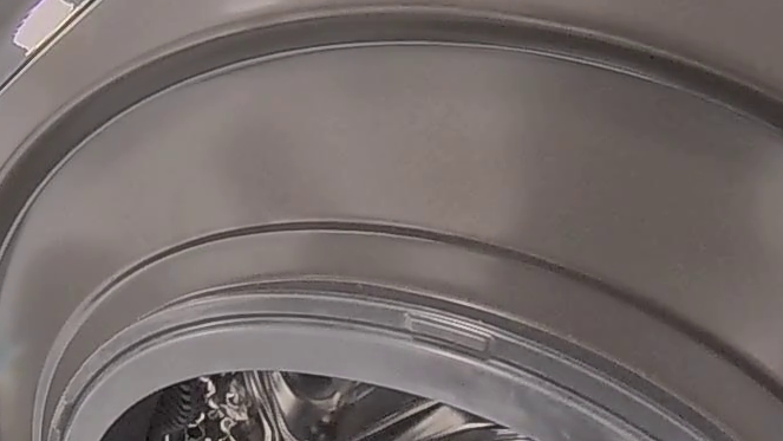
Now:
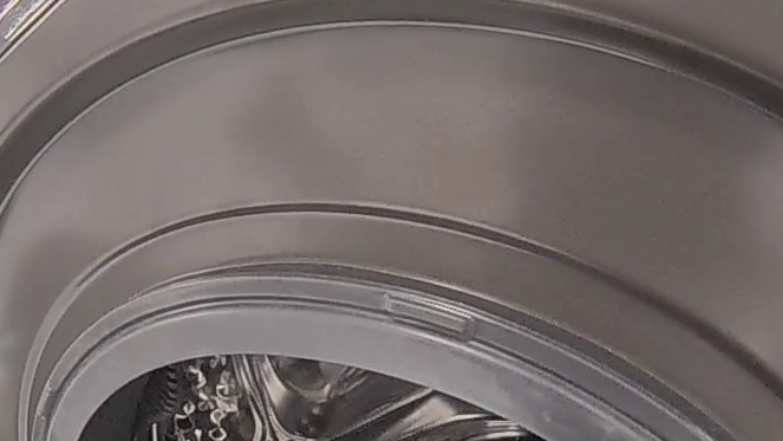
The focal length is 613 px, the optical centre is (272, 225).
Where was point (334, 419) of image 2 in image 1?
[343, 427]
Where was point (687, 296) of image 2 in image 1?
[705, 314]
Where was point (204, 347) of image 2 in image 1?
[220, 363]
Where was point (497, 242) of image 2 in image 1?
[508, 259]
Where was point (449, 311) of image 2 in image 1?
[467, 329]
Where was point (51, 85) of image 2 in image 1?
[68, 102]
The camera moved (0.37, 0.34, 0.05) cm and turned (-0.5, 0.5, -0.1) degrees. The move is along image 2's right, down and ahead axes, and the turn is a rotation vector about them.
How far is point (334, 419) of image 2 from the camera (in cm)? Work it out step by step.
Match in image 1: (343, 427)
Lens distortion: small
Without the rotation = (343, 427) rotated by (0.5, -0.5, 0.1) degrees = (337, 421)
Parallax in x = 337 − 334 = 3 px, too small to triangulate
Depth by eye ≈ 54.1 cm
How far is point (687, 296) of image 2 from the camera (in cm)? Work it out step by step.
Match in image 1: (705, 314)
Lens distortion: too large to triangulate
Depth by eye ≈ 11.1 cm
